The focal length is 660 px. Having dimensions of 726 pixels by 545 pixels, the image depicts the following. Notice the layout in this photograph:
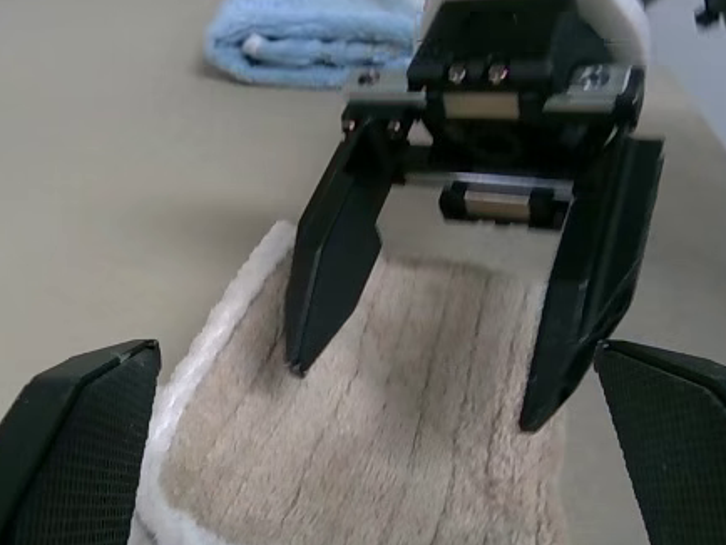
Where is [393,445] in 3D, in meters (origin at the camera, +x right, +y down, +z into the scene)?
(0.009, 0.049, 0.182)

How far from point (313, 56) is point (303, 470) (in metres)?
0.303

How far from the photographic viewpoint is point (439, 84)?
0.170m

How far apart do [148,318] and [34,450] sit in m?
0.171

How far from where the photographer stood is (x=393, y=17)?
0.413 metres

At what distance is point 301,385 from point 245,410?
0.064ft

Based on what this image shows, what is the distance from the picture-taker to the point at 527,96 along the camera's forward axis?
163 millimetres

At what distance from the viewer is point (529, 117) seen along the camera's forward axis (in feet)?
0.551

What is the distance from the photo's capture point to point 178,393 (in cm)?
18.8

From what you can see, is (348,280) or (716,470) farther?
(348,280)

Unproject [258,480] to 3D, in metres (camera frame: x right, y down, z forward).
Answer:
(-0.028, 0.055, 0.169)

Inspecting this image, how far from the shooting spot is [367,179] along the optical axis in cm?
19.3

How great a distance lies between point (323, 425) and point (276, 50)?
283 mm

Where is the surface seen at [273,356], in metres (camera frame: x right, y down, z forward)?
(-0.029, 0.027, 0.206)

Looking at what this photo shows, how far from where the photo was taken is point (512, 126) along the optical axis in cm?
17.4

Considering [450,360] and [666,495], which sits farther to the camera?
[450,360]

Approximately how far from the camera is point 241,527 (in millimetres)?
155

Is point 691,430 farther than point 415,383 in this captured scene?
No

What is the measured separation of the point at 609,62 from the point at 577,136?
0.022m

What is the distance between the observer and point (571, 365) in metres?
0.136

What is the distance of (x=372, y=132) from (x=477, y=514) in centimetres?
10.7
